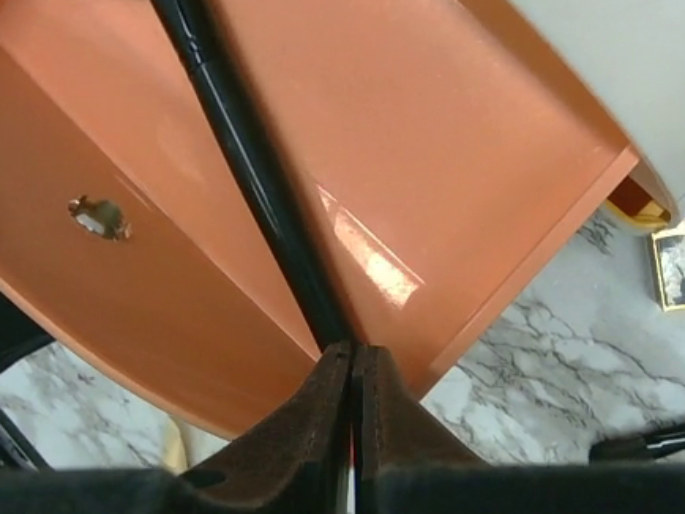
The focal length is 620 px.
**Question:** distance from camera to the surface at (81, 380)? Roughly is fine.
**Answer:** Looks like 44 centimetres.

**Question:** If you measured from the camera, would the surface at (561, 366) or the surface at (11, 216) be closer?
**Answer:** That's the surface at (11, 216).

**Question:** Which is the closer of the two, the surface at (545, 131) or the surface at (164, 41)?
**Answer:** the surface at (545, 131)

